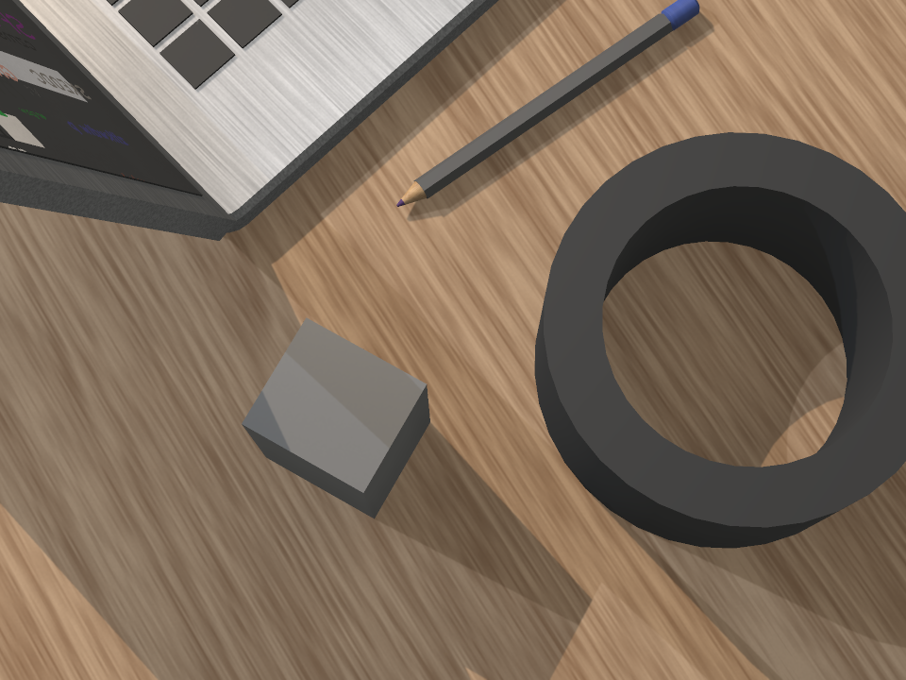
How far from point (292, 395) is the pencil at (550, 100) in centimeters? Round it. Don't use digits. thirteen centimetres
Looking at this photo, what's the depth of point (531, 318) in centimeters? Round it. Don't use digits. forty-four centimetres
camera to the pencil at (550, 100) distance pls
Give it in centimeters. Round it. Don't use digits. forty-five centimetres
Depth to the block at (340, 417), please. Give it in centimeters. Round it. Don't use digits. thirty-nine centimetres
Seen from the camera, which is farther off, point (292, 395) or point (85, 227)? point (85, 227)
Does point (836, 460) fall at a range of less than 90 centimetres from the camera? yep
